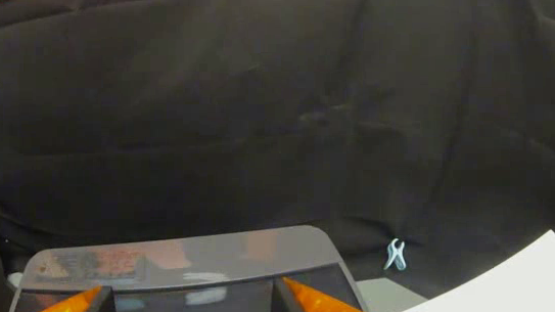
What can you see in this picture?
There is a grey-rimmed object with a dark shiny middle, a small pale clip-like item, orange gripper tips, a white curved shape and a lot of black cloth.
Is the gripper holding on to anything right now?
The gripper doesn't appear to be holding anything.
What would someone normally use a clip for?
Holding things together
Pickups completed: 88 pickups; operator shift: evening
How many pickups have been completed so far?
So far, 88 pickups have been completed.
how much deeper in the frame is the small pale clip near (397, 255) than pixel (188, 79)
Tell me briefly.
46.9 cm behind.
